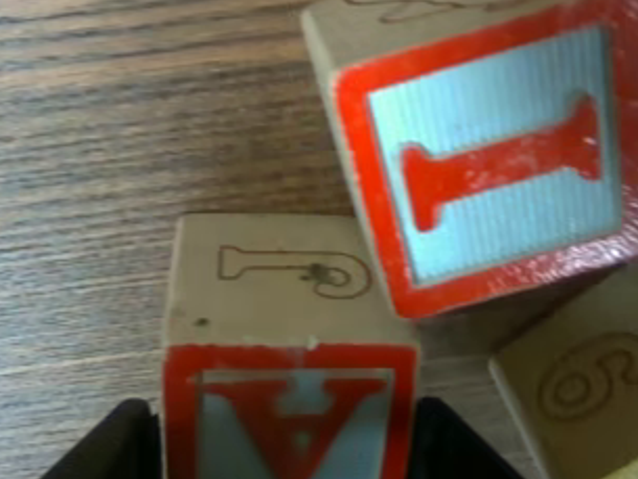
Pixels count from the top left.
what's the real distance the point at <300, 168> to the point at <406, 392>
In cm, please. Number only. 3.6
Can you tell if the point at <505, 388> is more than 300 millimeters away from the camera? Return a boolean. false
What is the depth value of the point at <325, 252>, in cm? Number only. 9.3
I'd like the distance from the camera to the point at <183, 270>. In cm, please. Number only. 8.8
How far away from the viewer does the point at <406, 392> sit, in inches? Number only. 3.2
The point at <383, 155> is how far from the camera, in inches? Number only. 2.6
